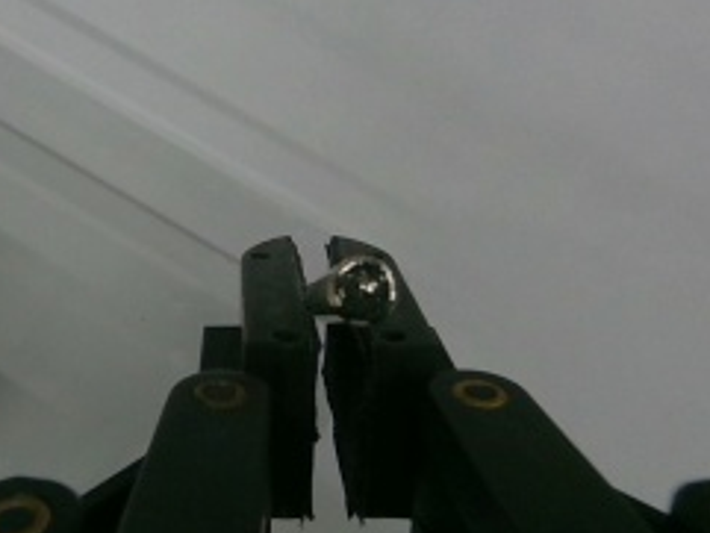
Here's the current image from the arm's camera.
Give me the depth of the spot at pixel [640, 346]. (in centimetres) No need to be exact. Answer: 17 cm
Determine the distance from the spot at pixel [30, 307] to the spot at pixel [505, 4]. (in centimetres) No need to be exact. Answer: 15 cm
Compared to the spot at pixel [30, 307], how much farther from the lens is the spot at pixel [628, 484]? (in centimetres) No need to be exact. Answer: 2 cm
the depth at the spot at pixel [184, 354]? (in centimetres) No need to be exact. Answer: 14 cm
If I'm looking through this camera, how far away is the spot at pixel [478, 92]? (in centimetres) No need to be exact. Answer: 17 cm
Work out how far the spot at pixel [328, 54] is from the camera's viewpoint. (in centimetres) No need to be exact. Answer: 17 cm
Quick one: depth of the spot at pixel [505, 4]? (in centimetres) No need to be exact. Answer: 18 cm
